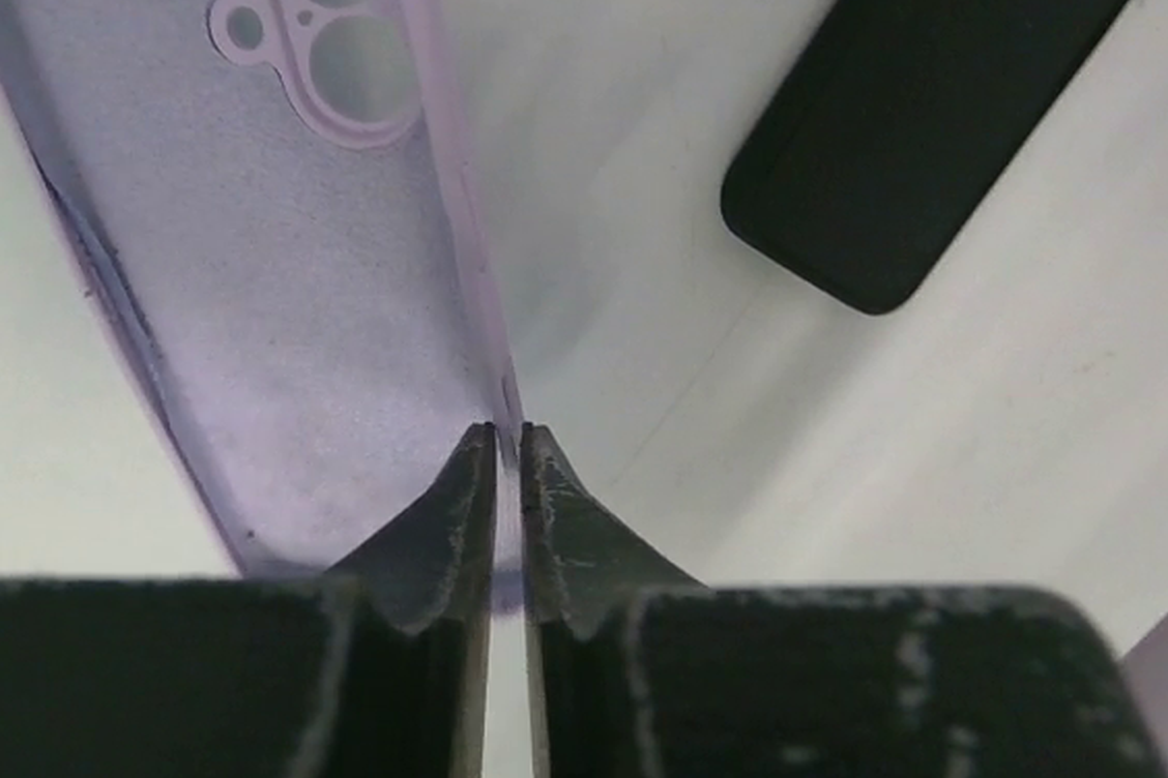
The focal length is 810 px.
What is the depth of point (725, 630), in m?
0.033
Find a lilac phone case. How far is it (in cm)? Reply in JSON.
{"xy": [290, 276], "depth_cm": 16.9}
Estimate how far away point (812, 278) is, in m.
0.220
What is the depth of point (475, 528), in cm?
10.0
